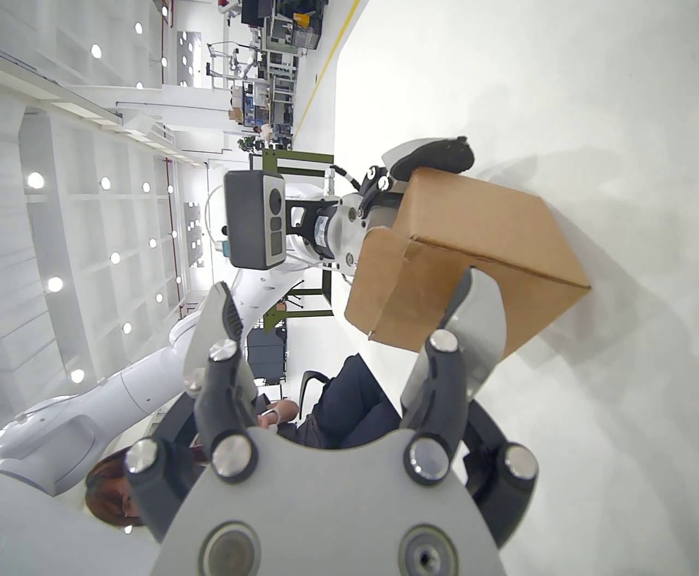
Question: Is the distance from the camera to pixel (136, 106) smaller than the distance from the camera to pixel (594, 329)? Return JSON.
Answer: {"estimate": false}

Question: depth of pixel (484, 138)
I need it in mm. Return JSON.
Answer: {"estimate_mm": 194}

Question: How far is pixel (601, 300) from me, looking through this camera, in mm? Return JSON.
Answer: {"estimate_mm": 126}

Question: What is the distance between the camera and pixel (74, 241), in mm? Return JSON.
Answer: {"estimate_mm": 3855}

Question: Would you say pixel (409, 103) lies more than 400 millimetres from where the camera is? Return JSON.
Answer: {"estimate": false}

